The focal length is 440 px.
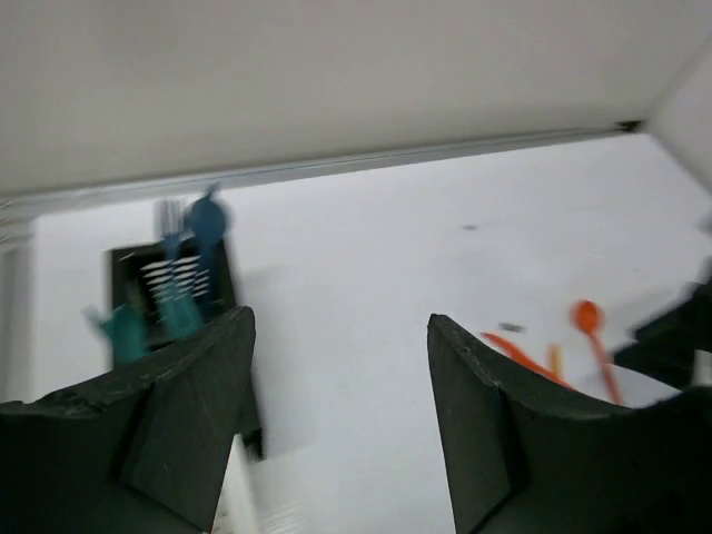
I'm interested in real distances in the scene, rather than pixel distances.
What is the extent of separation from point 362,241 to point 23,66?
0.427m

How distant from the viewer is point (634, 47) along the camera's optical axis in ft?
2.408

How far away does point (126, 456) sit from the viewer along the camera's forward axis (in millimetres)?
70

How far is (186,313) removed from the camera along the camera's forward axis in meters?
0.337

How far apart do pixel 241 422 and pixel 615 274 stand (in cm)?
59.3

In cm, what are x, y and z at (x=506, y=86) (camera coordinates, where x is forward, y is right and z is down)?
(71.5, 24.8, -30.5)

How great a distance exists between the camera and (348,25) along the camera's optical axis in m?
0.535

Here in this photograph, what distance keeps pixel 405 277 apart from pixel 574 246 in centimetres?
29.2

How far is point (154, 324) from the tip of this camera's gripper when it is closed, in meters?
0.260

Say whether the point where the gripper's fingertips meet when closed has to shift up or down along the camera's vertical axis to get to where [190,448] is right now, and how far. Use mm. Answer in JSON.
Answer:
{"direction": "down", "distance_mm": 23}

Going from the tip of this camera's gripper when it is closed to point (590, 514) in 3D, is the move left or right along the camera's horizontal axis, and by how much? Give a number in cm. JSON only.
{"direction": "right", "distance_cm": 3.5}

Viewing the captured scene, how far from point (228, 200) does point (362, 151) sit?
24.6 centimetres

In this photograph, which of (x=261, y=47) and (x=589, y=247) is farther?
(x=589, y=247)

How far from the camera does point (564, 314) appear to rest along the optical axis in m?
0.599

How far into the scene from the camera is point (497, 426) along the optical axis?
0.076 m

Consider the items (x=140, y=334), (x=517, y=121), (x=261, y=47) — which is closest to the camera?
(x=140, y=334)

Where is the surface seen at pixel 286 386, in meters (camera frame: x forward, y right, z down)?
(0.477, -0.076, 0.126)

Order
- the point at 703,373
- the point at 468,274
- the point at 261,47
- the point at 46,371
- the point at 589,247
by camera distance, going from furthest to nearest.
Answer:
the point at 589,247 → the point at 468,274 → the point at 261,47 → the point at 46,371 → the point at 703,373

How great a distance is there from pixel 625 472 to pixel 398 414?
1.501ft

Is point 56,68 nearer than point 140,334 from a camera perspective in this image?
No

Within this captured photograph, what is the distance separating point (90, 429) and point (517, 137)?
0.877 metres

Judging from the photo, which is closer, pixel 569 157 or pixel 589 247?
pixel 589 247

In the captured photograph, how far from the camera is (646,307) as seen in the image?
63.1cm

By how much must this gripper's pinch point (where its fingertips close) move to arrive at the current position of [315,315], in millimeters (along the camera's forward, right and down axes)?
(383, -43, 37)

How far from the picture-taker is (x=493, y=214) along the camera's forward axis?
26.96 inches

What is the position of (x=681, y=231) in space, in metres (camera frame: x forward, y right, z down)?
(0.739, 0.557, -0.067)

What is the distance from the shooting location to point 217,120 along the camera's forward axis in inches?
23.18
